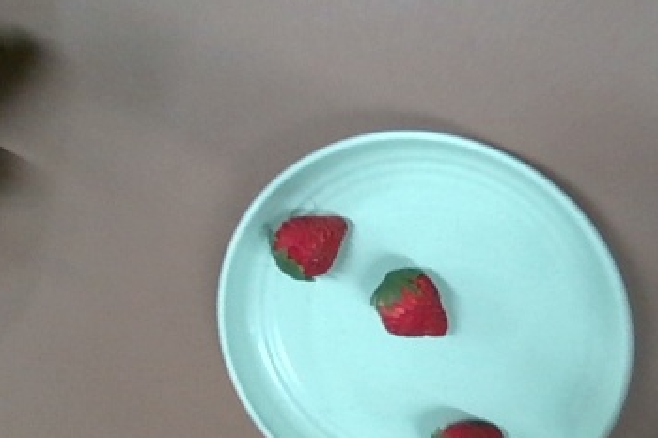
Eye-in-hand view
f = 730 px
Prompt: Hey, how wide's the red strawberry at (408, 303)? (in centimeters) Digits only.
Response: 3.1

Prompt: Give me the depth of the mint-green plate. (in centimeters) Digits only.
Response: 39.1

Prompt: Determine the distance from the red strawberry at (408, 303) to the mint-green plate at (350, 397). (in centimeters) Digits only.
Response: 8.2

